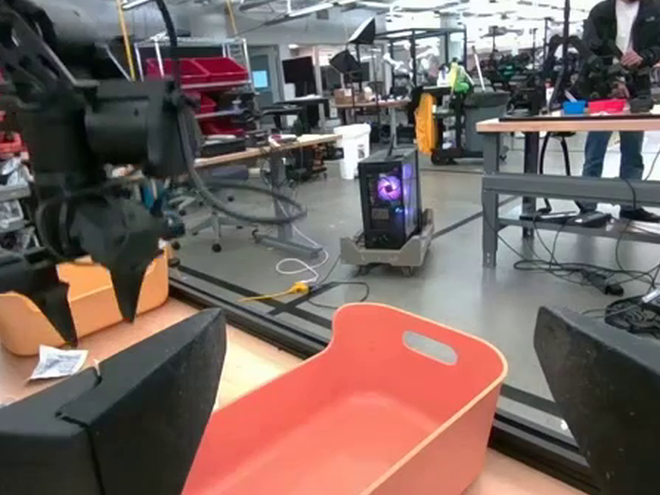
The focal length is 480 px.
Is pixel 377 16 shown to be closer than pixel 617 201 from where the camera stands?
No

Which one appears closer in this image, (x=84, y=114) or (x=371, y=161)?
(x=84, y=114)

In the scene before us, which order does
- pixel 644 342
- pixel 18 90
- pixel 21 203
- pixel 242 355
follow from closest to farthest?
pixel 644 342 < pixel 18 90 < pixel 242 355 < pixel 21 203

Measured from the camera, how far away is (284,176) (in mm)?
2968

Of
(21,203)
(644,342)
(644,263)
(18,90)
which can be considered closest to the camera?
(644,342)

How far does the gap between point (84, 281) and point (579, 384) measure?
0.66m

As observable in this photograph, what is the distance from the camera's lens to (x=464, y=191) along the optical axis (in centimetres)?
401.8

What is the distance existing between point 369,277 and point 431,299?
16.82 inches

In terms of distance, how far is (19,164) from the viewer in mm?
1938

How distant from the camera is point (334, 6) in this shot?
4764mm

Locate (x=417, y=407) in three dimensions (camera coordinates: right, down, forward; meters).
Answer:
(0.065, 0.118, 0.356)

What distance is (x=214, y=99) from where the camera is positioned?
4.59 metres

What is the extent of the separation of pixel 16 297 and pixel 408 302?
193.7 centimetres

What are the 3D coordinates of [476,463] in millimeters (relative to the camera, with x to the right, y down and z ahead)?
(88, 130, 288)

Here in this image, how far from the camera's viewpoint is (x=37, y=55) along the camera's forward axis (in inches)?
13.25

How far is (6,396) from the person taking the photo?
43.9 centimetres

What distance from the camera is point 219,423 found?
30.5 centimetres

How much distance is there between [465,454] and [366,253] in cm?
236.2

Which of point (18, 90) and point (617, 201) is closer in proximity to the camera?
point (18, 90)

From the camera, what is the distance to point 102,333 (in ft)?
1.78

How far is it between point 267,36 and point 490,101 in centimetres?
242.3

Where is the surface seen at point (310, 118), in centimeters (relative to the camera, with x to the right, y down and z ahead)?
(-19.5, -131.7, 490.5)

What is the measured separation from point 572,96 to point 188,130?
2444 millimetres
